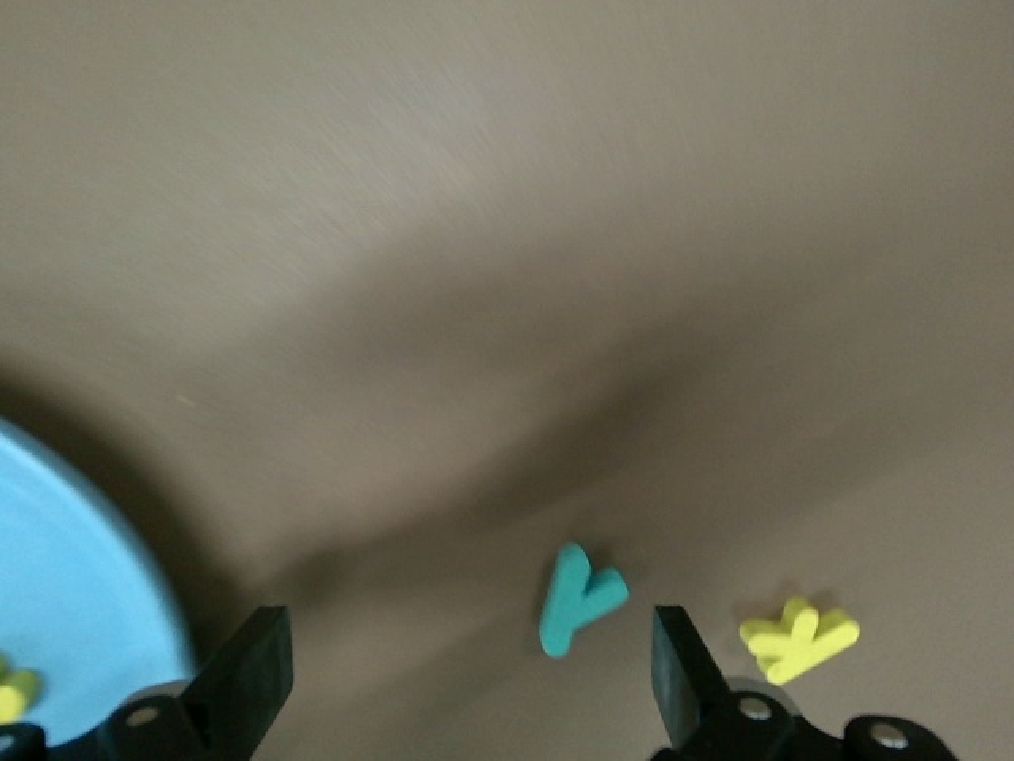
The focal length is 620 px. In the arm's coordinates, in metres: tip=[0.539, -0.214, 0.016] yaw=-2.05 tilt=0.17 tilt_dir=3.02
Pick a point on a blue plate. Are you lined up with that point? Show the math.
Blue plate: at (89, 617)
Going straight down, the gripper lands at: (473, 567)
Offset right in the picture ≈ -0.110 m
Offset up in the picture ≈ -0.003 m
Picture right, in the arm's axes = (cos(yaw), sin(yaw)) = (cos(-2.05), sin(-2.05)) = (-0.461, -0.887)
Picture up, in the arm's axes = (-sin(yaw), cos(yaw)) = (0.887, -0.461)
Move = offset right × picture right + offset up × picture up = -0.110 × (-0.461, -0.887) + (-0.003) × (0.887, -0.461) = (0.048, 0.099) m
New position = tip + move = (0.539, -0.214) + (0.048, 0.099) = (0.587, -0.115) m
Length of the move = √(0.048² + 0.099²) = 0.110 m
Lined up (within 0.02 m)? 0.110 ≥ 0.02, so no
